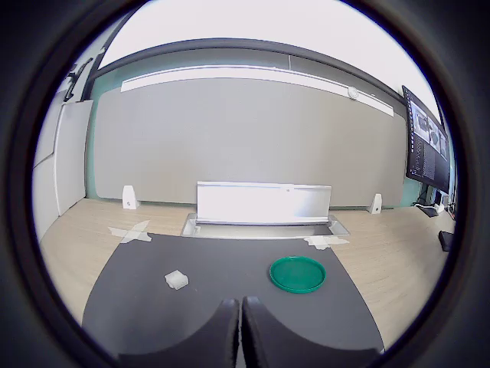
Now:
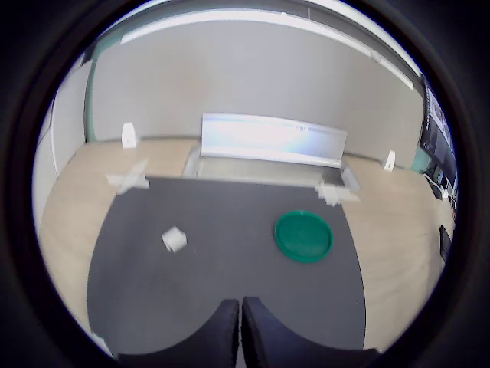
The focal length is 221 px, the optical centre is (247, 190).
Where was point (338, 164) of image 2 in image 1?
[326, 219]
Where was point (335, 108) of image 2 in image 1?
[318, 165]
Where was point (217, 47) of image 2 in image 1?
[208, 113]
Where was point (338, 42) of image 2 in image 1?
[315, 92]
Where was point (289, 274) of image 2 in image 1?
[287, 303]
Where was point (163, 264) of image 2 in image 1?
[166, 298]
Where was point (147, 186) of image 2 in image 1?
[149, 240]
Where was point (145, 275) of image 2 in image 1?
[148, 305]
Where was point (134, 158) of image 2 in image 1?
[135, 217]
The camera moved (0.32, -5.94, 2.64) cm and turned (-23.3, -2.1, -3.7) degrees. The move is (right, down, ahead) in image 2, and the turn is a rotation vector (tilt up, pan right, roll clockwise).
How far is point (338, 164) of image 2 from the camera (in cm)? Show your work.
In image 1: (326, 219)
Lens distortion: too large to triangulate
Estimated depth ≈ 46.0 cm
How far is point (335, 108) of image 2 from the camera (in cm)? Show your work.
In image 1: (318, 165)
Lens distortion: too large to triangulate
Estimated depth ≈ 39.6 cm
